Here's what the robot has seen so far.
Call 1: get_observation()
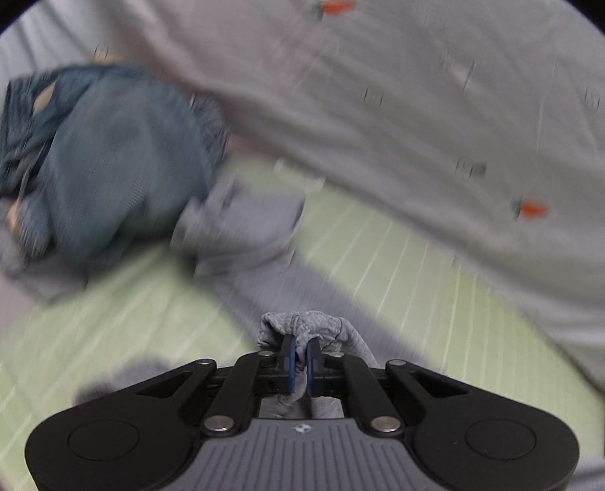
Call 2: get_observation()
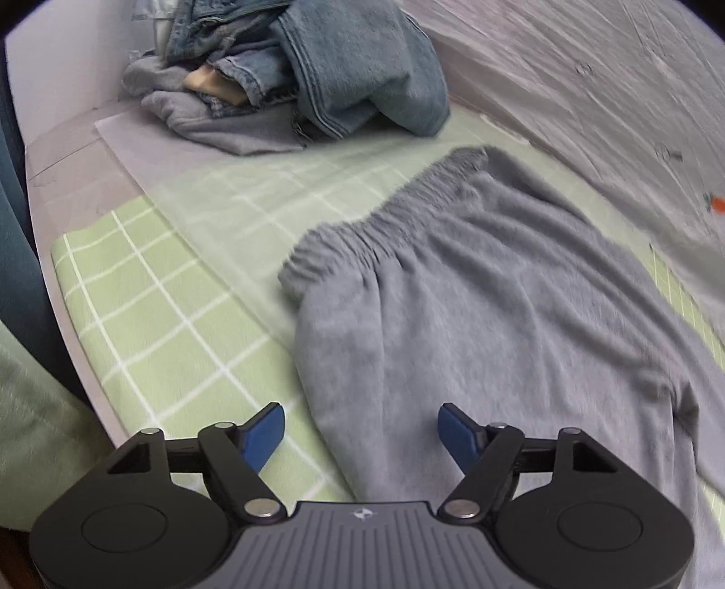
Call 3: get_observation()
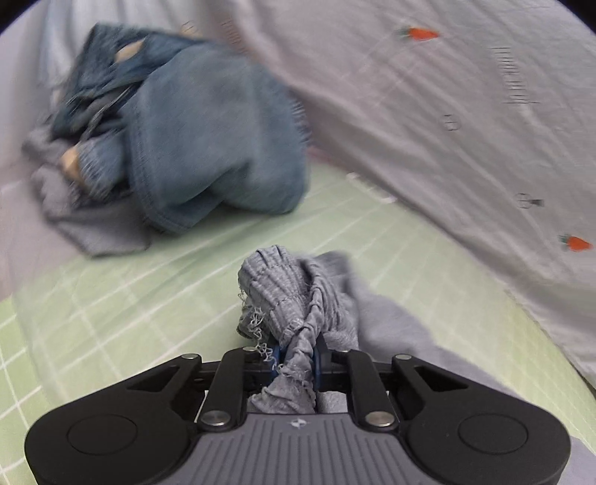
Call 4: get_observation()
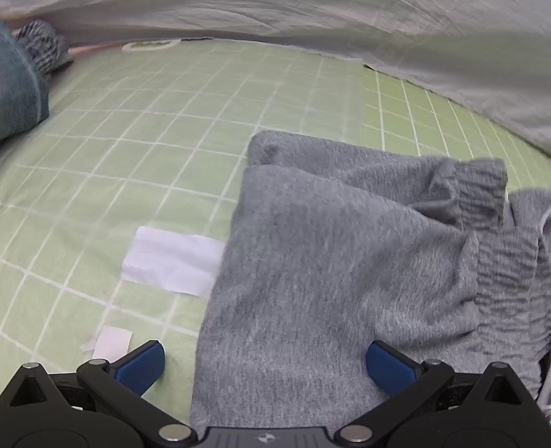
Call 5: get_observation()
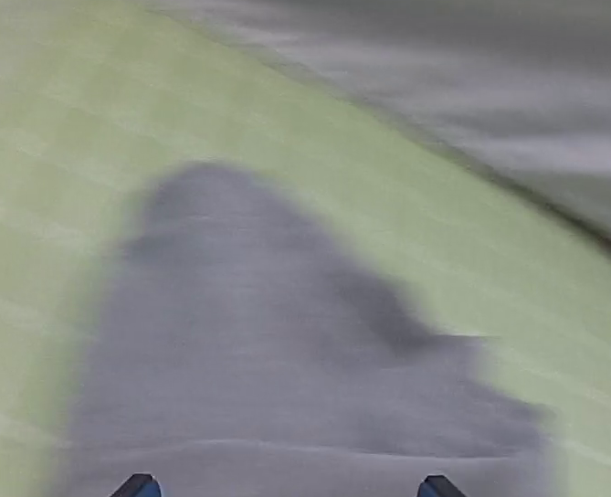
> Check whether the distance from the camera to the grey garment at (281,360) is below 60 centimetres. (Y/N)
Y
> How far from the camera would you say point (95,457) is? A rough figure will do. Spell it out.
Twenty-one centimetres
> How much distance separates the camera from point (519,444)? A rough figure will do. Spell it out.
Thirty-one centimetres
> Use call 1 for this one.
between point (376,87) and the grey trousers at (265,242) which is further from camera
Point (376,87)
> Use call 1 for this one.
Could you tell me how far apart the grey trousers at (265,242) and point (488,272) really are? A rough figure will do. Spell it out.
Forty-two centimetres
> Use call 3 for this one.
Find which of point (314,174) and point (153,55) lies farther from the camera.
Point (314,174)
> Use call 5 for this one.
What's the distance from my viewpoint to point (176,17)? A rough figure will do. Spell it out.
Forty centimetres
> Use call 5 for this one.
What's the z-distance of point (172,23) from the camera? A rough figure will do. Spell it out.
Thirty-nine centimetres
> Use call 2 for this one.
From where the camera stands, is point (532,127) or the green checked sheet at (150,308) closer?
The green checked sheet at (150,308)
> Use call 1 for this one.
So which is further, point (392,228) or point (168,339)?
Point (392,228)
